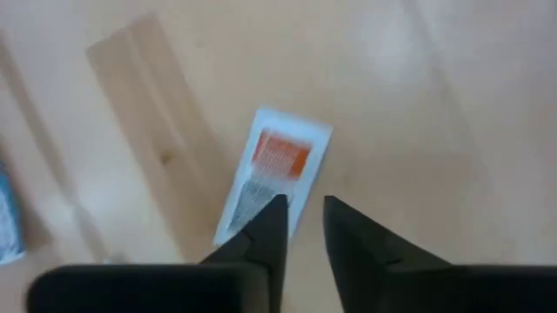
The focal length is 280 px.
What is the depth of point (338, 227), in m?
0.08
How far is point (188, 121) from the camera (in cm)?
12.0
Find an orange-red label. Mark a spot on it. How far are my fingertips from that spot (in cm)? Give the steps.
Where the fingertips would meet: pixel (306, 205), depth ~ 10.9 cm
Orange-red label: pixel (279, 159), depth ~ 11.6 cm
Forward = object depth - fingertip depth = 11.6 - 10.9 = 0.7 cm
Right of the fingertips ~ -1.0 cm
Down from the fingertips ~ -1.8 cm
Straight-line distance = sqrt(forward**2 + right**2 + down**2) = sqrt(0.7**2 + (-1.0)**2 + (-1.8)**2) = 2.2 cm
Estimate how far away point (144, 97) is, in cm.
12.2
